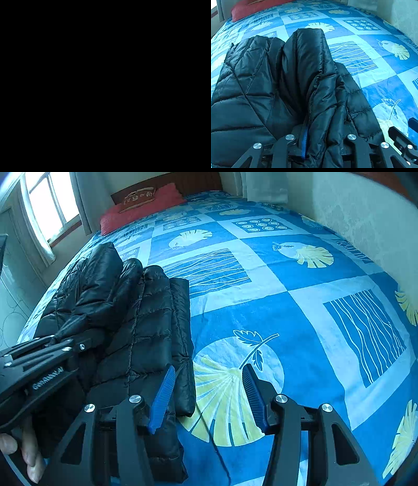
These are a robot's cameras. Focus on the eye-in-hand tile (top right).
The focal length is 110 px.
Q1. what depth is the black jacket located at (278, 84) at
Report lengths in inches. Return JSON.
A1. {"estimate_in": 6.4}

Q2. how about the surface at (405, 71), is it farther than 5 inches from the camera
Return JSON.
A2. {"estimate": true}

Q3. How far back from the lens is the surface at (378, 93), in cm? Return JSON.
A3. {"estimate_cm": 22.4}

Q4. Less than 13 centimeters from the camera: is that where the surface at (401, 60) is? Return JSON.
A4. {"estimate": false}

